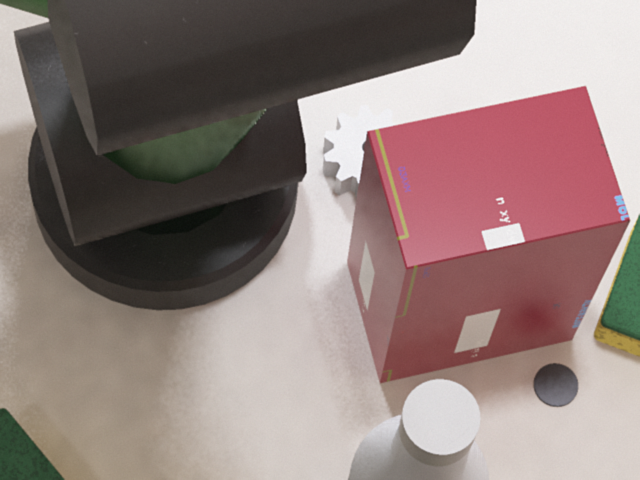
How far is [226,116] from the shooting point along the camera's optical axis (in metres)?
0.587

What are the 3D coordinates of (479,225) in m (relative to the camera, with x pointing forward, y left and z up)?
(0.868, -0.070, 0.006)

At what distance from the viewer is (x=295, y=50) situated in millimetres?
559

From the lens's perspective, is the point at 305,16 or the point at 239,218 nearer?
the point at 305,16

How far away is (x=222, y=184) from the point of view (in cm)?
92.9

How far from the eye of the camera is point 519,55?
108.2 centimetres

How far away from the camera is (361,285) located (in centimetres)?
99.8

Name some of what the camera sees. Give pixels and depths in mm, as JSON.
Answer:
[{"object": "box", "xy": [482, 231], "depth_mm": 867}]

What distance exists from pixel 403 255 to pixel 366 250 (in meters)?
0.097

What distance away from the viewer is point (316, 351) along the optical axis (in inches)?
39.89

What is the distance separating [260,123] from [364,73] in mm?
328

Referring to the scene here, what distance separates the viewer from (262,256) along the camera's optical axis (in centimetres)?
100.5

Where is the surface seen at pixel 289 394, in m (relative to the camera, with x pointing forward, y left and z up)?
(1.004, 0.015, -0.078)

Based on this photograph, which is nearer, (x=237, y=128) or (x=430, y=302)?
(x=237, y=128)

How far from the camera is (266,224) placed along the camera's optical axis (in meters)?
1.001

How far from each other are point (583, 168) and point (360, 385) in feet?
0.628

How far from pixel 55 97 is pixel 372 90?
23.0cm

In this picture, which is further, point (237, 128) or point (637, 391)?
point (637, 391)
